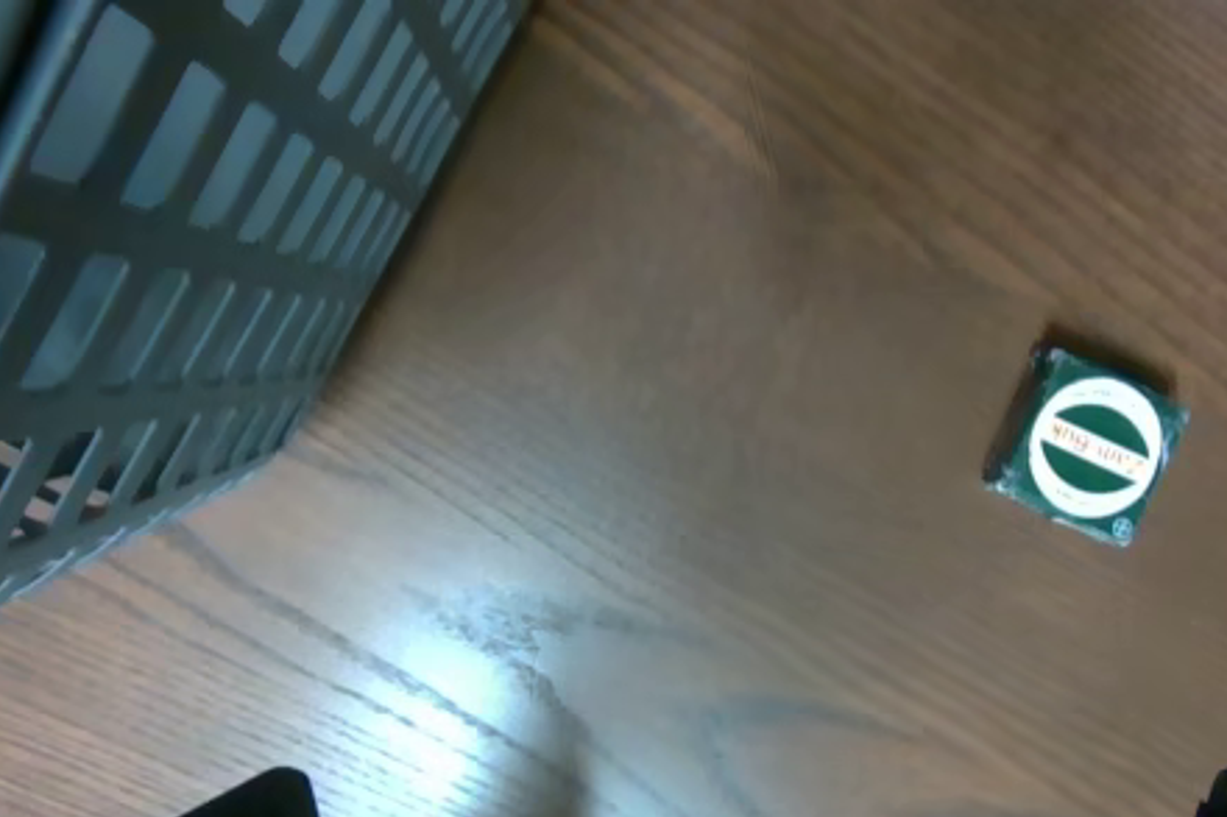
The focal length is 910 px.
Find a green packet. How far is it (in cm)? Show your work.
Location: (1083, 455)
Endpoints: (1016, 415), (1159, 478)
Span in pixels = √((1159 - 1016)² + (478 - 415)²) = 156 px
Real span ≈ 6.3 cm
Depth = focal length × real span / span in pixels = 910 × 6.3 / 156 = 36.8 cm
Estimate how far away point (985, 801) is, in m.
0.407
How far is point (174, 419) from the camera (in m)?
0.223
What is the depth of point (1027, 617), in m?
0.398
